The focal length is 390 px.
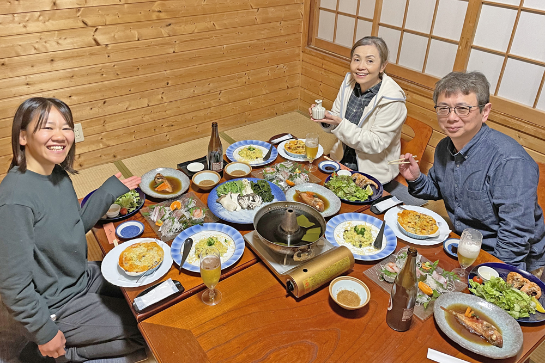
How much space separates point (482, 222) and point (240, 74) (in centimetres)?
319

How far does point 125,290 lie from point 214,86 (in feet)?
10.3

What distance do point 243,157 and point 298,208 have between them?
2.75ft

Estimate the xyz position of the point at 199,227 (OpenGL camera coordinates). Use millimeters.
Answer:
(-337, -215, -1791)

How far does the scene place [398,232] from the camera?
180 centimetres

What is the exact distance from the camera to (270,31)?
4.45 metres

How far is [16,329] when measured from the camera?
1868 mm

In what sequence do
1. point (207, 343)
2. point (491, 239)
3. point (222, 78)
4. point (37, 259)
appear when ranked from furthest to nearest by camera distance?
1. point (222, 78)
2. point (491, 239)
3. point (37, 259)
4. point (207, 343)

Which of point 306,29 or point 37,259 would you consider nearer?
point 37,259

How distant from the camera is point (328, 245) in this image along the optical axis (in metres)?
1.63

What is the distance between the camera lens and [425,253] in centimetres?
170

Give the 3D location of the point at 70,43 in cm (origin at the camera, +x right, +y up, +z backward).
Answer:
(-169, 116, -324)

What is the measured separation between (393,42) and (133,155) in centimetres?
288

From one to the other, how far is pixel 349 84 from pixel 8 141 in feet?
9.34

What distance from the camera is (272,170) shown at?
2240 millimetres

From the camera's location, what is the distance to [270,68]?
15.3ft

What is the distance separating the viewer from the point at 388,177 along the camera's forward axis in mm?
2736

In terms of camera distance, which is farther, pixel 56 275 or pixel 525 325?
pixel 56 275

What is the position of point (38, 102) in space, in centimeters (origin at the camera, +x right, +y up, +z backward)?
(-92, 31, -152)

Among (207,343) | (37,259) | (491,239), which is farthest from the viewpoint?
(491,239)

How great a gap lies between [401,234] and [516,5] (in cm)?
227

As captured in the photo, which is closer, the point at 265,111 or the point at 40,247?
the point at 40,247

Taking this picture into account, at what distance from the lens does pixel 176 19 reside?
3.70 m
